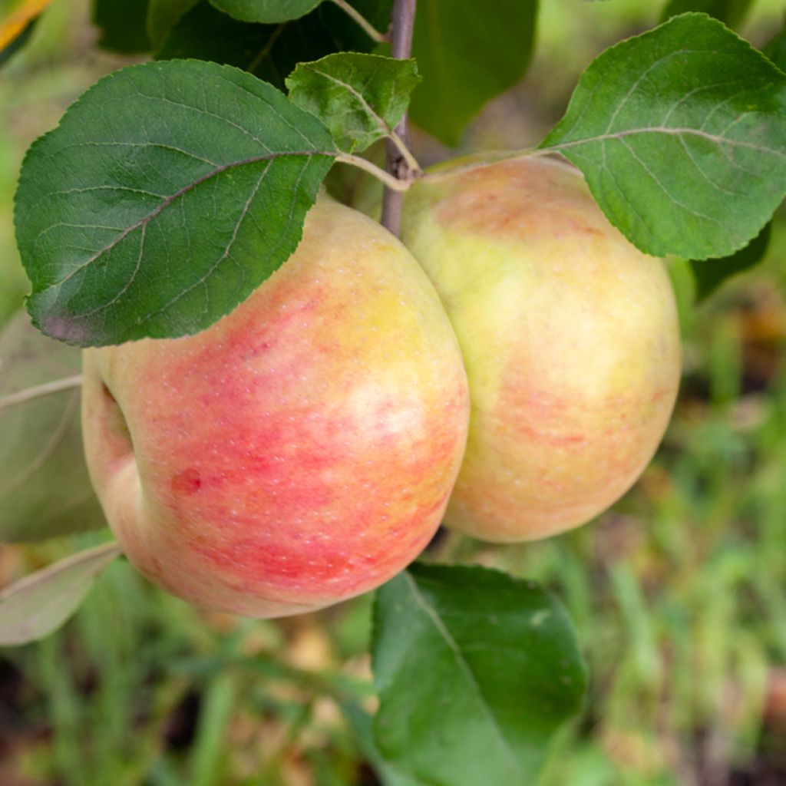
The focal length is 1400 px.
Operator: Estimate the physical length of the fruit cluster at <389, 394> from the picture.
Robot: 12.0 centimetres
Operator: Let's figure out how wide the green leaf at <164, 199> is.
Robot: 4.5 centimetres
Operator: How wide do my fingers need to spread to hold the apple at <287, 430>?
Robot: 7.7 centimetres
